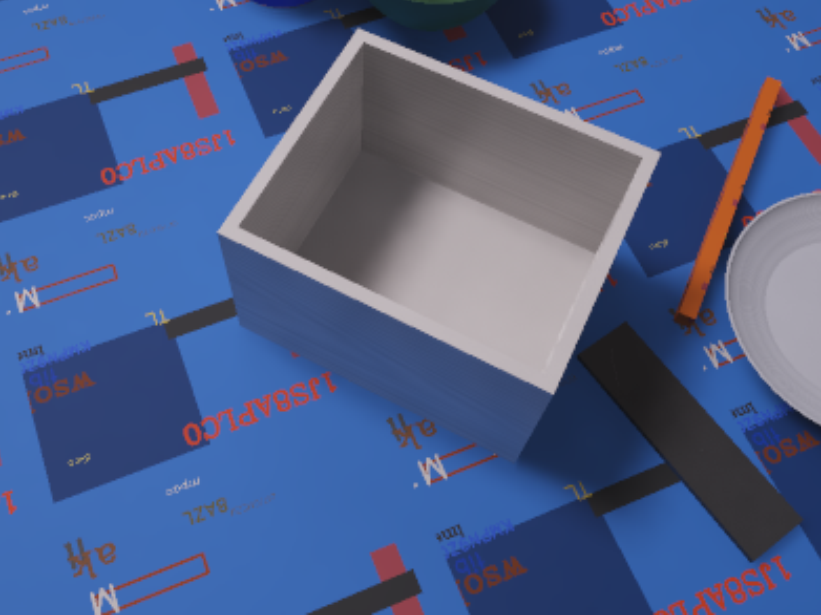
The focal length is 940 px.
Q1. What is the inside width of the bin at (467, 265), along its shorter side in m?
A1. 0.111 meters

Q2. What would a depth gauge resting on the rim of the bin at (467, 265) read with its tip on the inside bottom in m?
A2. 0.088 meters

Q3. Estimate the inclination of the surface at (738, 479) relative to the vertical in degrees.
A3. 90 degrees

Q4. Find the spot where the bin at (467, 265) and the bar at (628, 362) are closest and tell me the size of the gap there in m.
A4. 0.006 meters

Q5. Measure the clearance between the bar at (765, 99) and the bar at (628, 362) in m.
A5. 0.022 meters

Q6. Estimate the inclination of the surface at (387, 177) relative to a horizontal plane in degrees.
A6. 1 degree

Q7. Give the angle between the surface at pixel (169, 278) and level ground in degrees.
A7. 0 degrees

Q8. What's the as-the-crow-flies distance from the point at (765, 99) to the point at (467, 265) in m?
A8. 0.201 meters

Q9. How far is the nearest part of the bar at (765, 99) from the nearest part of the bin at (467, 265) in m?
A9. 0.041 meters

